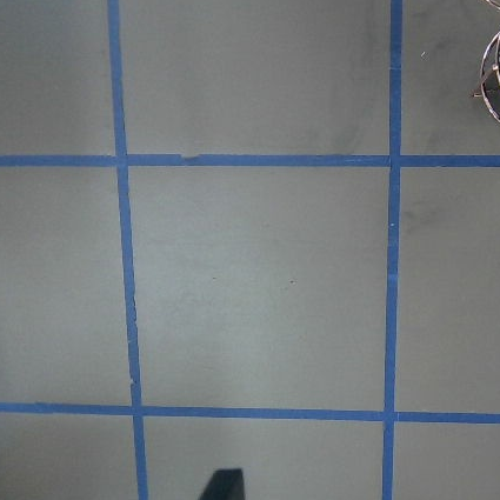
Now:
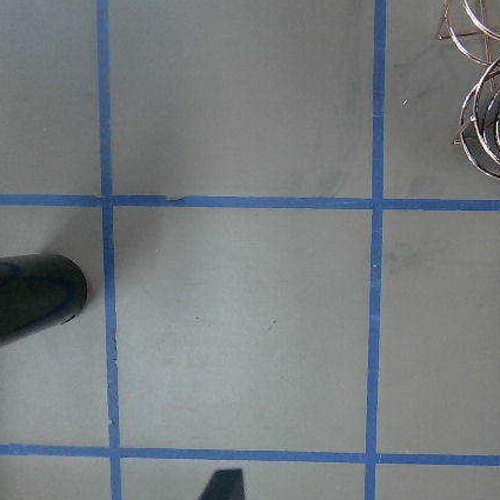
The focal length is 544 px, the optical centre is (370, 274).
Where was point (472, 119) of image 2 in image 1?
[494, 68]
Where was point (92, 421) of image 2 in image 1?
[114, 380]
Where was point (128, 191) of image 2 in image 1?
[142, 150]
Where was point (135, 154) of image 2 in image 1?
[148, 112]
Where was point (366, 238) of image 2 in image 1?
[383, 196]
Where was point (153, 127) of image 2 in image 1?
[165, 84]
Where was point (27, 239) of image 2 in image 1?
[44, 200]
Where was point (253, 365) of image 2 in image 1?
[271, 325]
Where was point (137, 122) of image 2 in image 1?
[149, 79]
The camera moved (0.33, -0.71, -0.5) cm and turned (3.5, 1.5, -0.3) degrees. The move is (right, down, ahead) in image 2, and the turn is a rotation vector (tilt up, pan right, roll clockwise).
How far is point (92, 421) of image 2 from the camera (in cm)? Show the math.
In image 1: (114, 380)
Lens distortion: small
Corrected for the turn = (114, 380) rotated by (-3.5, -1.5, 0.3) degrees = (92, 415)
Shift in y = 415 - 421 = -6 px, too small to triangulate
Depth: about 51.7 cm
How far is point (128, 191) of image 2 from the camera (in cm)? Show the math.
In image 1: (142, 150)
Lens distortion: small
Corrected for the turn = (142, 150) rotated by (-3.5, -1.5, 0.3) degrees = (129, 182)
Shift in y = 182 - 191 = -9 px, too small to triangulate
Depth: about 49.0 cm
